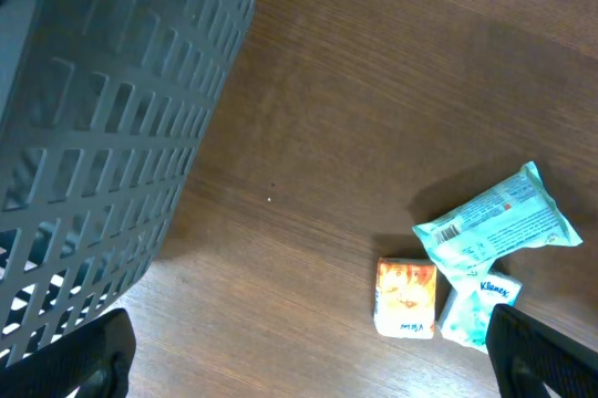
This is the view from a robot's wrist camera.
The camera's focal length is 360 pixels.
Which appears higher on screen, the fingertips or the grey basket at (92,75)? the grey basket at (92,75)
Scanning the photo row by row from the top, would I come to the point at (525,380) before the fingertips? no
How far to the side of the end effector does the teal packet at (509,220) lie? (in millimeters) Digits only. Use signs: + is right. +175
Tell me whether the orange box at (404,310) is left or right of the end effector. right
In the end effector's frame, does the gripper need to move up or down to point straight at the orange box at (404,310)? down
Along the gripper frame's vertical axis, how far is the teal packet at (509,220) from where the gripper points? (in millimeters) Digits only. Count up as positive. -85
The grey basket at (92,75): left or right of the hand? left
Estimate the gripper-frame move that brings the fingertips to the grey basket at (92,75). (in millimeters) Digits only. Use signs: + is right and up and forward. -100, +52, +98
